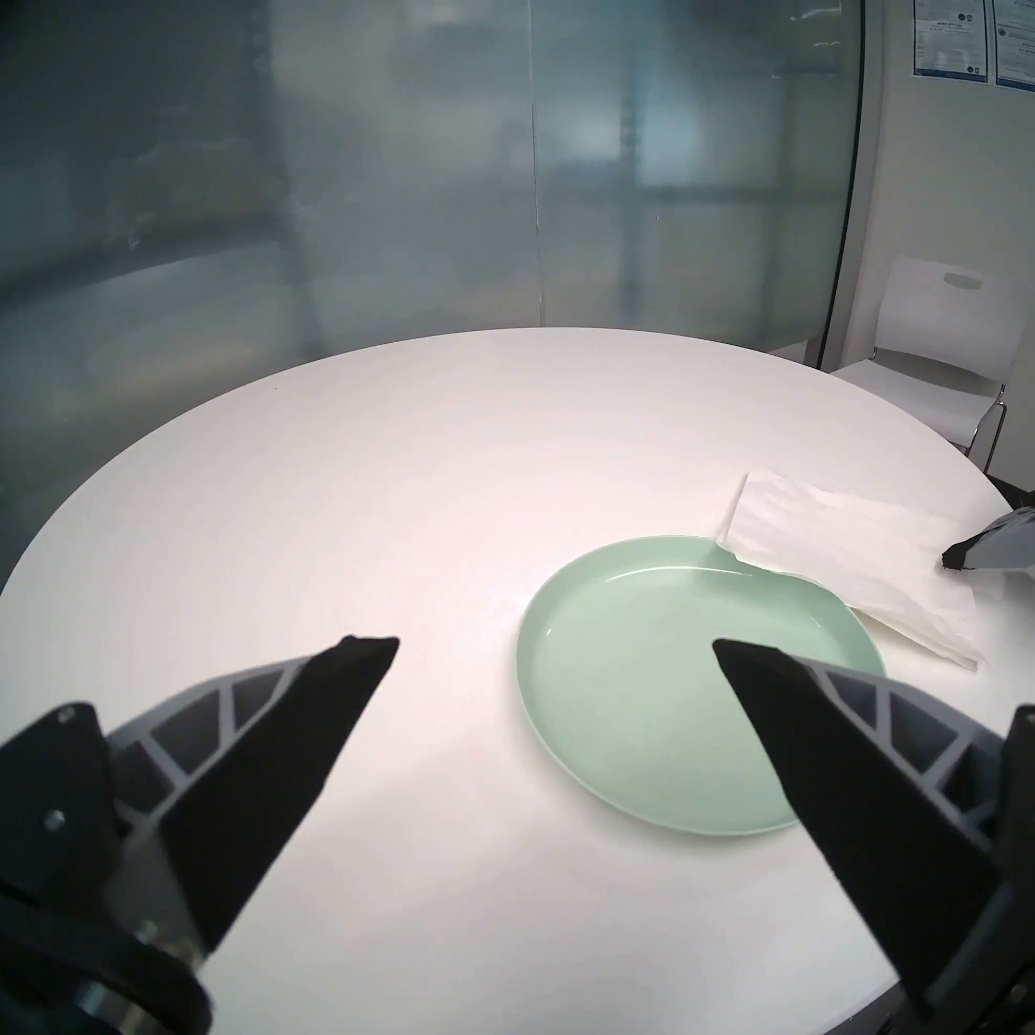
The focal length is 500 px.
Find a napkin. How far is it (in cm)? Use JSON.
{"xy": [847, 544], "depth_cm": 35.2}
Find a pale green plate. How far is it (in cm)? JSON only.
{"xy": [666, 687], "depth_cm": 25.7}
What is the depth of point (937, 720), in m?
0.067
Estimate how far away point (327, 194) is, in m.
0.747
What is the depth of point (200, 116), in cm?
58.3
